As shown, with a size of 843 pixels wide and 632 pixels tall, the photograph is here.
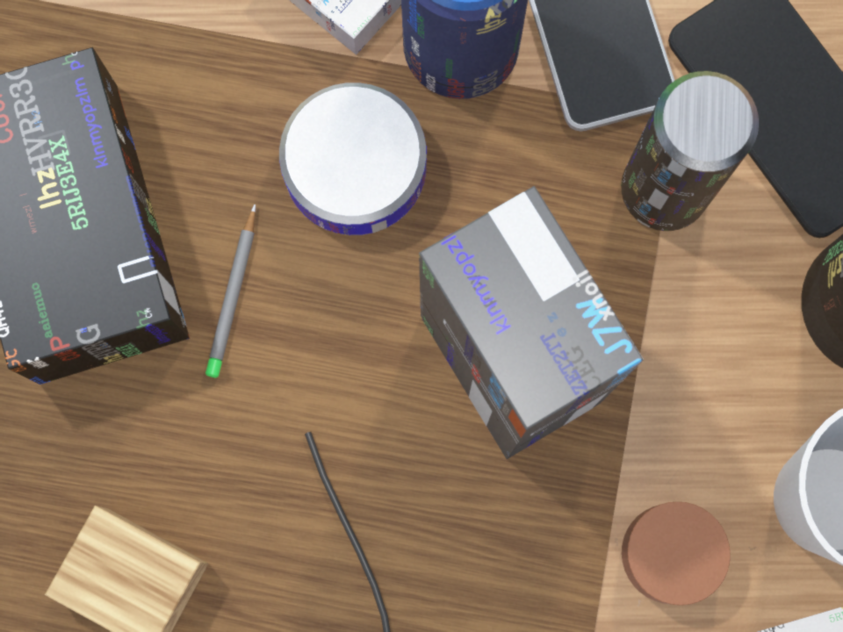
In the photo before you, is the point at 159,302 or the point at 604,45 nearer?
the point at 159,302

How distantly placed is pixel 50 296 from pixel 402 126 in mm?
220

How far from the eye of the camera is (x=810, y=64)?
0.854 metres

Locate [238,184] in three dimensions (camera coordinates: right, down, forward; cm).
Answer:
(-10.9, -7.8, 84.9)

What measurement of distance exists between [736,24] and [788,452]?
0.850 ft

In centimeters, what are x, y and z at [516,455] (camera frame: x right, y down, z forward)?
(5.5, 8.0, 81.9)

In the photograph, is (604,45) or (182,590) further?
(604,45)

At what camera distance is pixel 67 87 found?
0.792 meters

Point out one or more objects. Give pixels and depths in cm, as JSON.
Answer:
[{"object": "box", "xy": [76, 226], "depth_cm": 77.8}, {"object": "block", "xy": [126, 576], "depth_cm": 77.6}]

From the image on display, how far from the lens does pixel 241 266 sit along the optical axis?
0.833m

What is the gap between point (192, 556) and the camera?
798mm

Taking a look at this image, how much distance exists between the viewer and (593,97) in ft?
2.787

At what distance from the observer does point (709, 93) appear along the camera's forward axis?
28.27 inches

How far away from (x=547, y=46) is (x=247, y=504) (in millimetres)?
325

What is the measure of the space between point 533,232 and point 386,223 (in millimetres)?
178

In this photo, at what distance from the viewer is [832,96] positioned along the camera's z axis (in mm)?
850

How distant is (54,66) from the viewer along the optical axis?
79.5 centimetres
